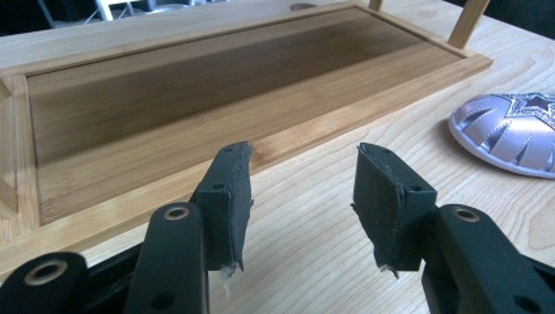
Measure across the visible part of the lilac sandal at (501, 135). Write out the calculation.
Physical size ≈ 5.4 cm
Edge pixels: (501, 94), (501, 168)
Size in the image = 168 - 94 = 74 px
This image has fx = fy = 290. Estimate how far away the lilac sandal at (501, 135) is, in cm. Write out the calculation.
Distance = focal length · physical size / size in the image = 290 · 5.4 / 74 = 21.2 cm
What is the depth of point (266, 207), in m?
0.186
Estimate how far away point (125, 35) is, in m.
0.348
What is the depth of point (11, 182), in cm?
18.0
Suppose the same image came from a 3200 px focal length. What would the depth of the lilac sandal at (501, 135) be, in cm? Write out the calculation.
Distance = focal length · physical size / size in the image = 3200 · 5.4 / 74 = 233.5 cm
